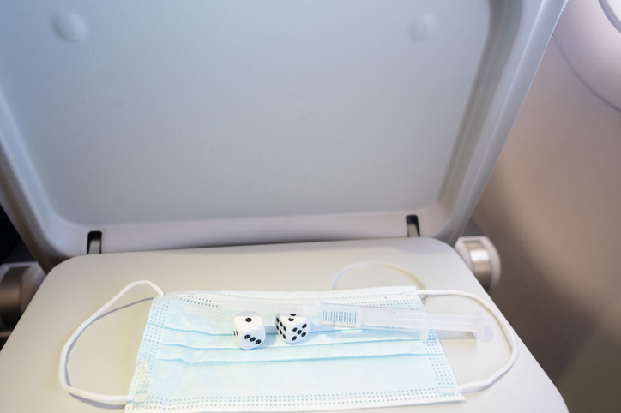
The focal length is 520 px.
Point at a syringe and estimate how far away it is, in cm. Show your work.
Position in the image: (368, 316)
Opposite edges: (224, 303), (484, 326)
Size in pixels = √((484 - 224)² + (326 - 303)²) = 261 px
True size ≈ 16.7 cm
Distance = focal length × true size / size in pixels = 520 × 16.7 / 261 = 33.3 cm
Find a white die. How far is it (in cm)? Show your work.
Position in the image: (249, 330)
Opposite edges: (245, 311), (252, 348)
Size in pixels = √((252 - 245)² + (348 - 311)²) = 38 px
True size ≈ 2.2 cm
Distance = focal length × true size / size in pixels = 520 × 2.2 / 38 = 30.1 cm
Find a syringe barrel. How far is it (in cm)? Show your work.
Position in the image: (375, 318)
Opposite edges: (319, 313), (426, 323)
Size in pixels = √((426 - 319)² + (323 - 313)²) = 107 px
True size ≈ 6.9 cm
Distance = focal length × true size / size in pixels = 520 × 6.9 / 107 = 33.5 cm
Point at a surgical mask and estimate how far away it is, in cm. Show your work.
Position in the image: (279, 367)
Opposite edges: (63, 356), (512, 360)
Size in pixels = √((512 - 63)² + (360 - 356)²) = 449 px
True size ≈ 26.3 cm
Distance = focal length × true size / size in pixels = 520 × 26.3 / 449 = 30.5 cm
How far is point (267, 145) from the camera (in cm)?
37.0
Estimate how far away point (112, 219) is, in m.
0.39
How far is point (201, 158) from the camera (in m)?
0.37
